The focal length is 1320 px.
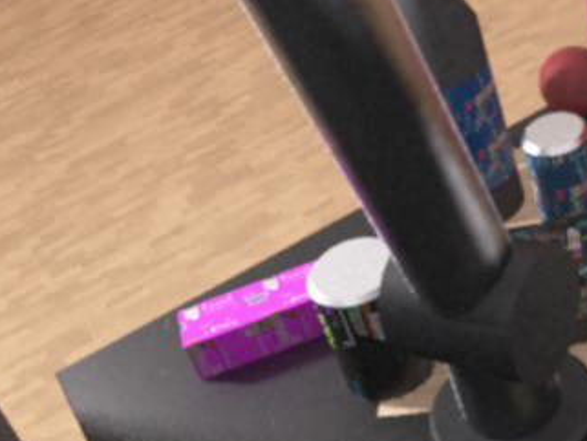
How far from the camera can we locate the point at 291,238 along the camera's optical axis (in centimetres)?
243.8

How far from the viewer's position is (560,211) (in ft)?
3.31

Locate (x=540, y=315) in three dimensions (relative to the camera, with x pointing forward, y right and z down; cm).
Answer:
(83.1, 15.7, 6.1)

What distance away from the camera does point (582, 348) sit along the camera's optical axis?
993 millimetres

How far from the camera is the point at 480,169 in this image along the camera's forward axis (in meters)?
1.10

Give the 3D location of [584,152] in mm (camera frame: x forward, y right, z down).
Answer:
(979, 219, -51)

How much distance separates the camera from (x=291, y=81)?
700 millimetres

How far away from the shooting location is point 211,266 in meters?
2.45

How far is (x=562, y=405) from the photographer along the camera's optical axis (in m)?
0.91

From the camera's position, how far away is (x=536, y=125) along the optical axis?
1003mm

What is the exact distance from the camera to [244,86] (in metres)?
2.92

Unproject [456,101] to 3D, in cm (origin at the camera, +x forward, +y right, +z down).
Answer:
(105.9, 13.1, -9.6)
